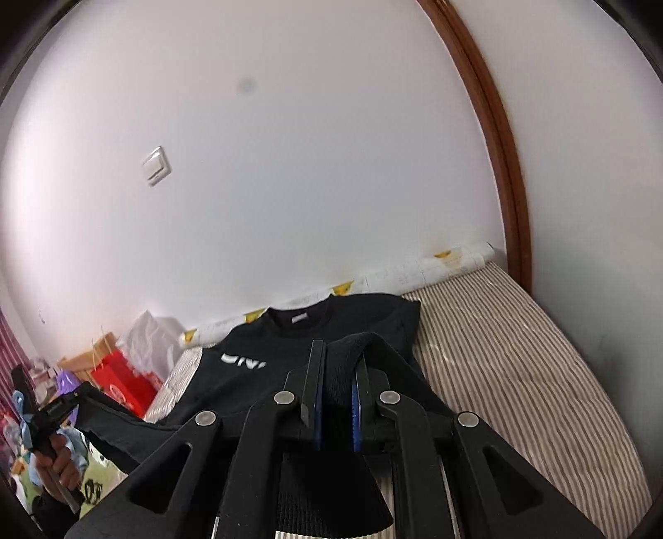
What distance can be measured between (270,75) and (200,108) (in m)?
0.185

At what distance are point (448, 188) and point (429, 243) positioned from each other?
13.8 cm

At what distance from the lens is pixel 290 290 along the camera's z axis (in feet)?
2.126

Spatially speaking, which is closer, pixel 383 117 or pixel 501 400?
pixel 501 400

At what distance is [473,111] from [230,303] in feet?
2.594

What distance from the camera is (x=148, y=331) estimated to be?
2.116 ft

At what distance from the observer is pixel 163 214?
570 millimetres

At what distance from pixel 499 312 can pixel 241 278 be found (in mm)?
596

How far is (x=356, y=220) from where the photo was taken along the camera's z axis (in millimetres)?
565

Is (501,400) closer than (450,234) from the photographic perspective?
Yes

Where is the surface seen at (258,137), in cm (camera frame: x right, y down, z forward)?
(-17.0, -31.3, 48.9)

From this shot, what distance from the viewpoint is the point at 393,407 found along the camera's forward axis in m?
0.073

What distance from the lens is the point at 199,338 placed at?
66.3cm

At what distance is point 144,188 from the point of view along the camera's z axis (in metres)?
0.536

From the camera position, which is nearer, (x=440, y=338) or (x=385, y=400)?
(x=385, y=400)

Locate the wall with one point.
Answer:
[604, 276]

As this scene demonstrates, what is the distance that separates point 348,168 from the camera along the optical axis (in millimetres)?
515

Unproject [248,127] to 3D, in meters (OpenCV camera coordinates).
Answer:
(-0.194, -0.339, 0.478)
